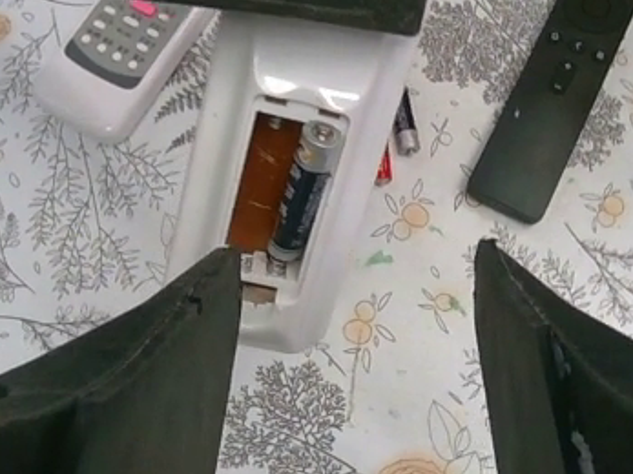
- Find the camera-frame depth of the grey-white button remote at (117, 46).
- Approx. 35.5 cm
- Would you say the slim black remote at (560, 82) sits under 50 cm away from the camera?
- Yep
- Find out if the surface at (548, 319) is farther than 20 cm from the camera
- Nope
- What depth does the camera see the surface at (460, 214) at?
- Approx. 33.9 cm
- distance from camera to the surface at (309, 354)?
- Approx. 33.2 cm
